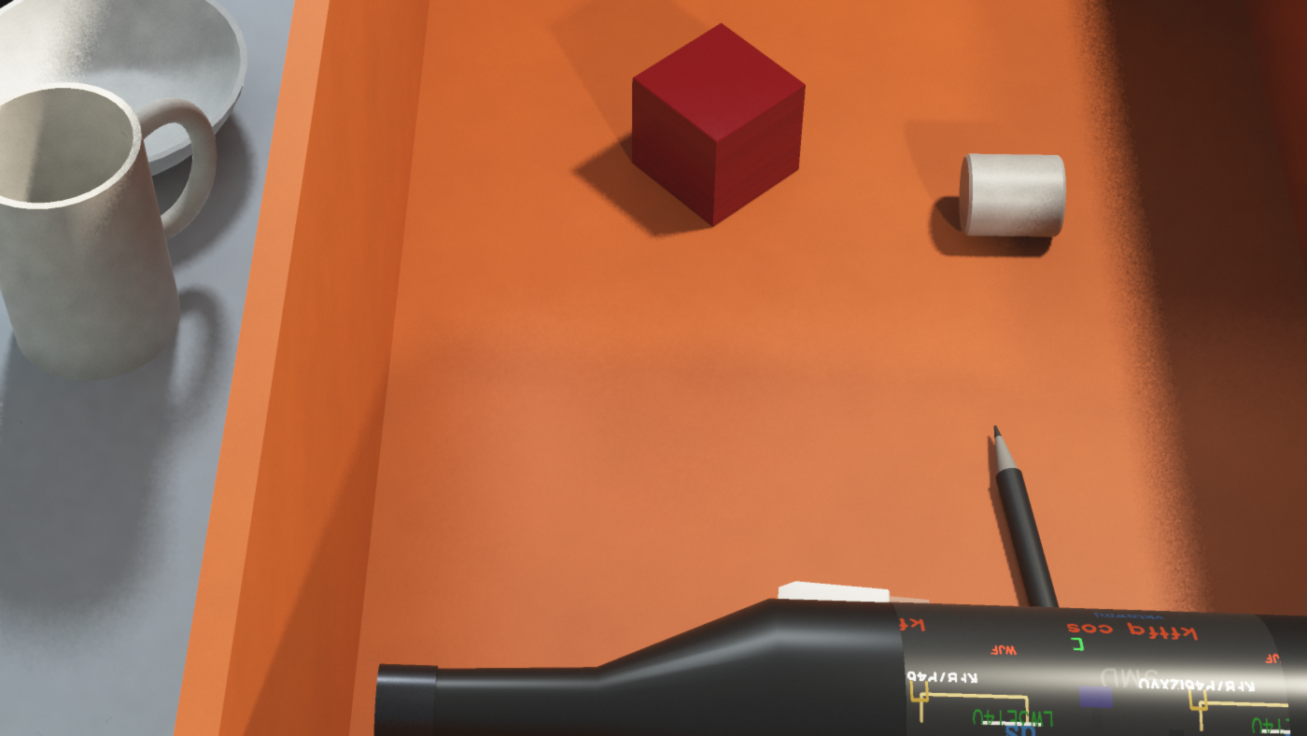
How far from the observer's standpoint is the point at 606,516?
88.3 centimetres

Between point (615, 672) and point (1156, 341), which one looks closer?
point (615, 672)

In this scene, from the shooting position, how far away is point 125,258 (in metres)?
0.886

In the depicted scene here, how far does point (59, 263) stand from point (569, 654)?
0.243m

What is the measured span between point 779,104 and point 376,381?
0.208 meters

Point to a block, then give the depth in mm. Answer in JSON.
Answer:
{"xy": [717, 123], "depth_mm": 946}

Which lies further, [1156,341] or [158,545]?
[1156,341]

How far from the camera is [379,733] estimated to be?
66.8 cm

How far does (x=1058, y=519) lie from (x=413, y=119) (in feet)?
1.084

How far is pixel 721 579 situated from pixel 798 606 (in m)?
0.186

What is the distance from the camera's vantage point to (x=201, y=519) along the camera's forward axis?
2.898 feet

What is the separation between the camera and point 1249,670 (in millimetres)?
666

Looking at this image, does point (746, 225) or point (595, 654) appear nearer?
point (595, 654)

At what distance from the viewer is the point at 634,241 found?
973 millimetres

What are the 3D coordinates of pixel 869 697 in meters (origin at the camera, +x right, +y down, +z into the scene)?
(0.061, 0.093, 0.654)

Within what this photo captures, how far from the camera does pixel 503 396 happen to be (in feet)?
3.017

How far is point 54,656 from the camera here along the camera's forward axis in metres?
0.844

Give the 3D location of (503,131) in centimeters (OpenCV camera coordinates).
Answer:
(-6.6, -10.4, 101.5)
